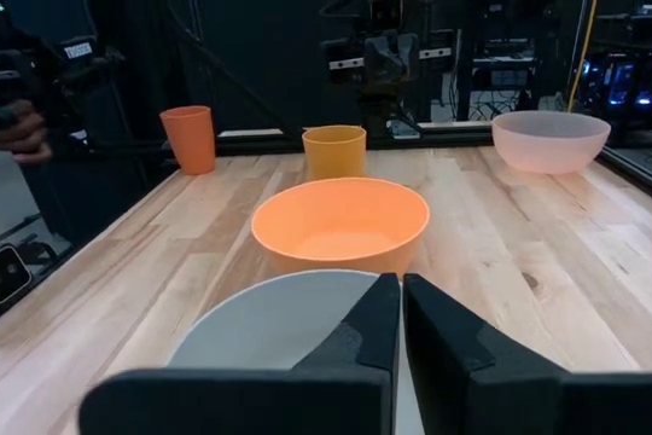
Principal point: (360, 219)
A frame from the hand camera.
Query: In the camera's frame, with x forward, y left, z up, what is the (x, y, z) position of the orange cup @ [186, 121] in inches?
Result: (24.7, 11.2, 6.4)
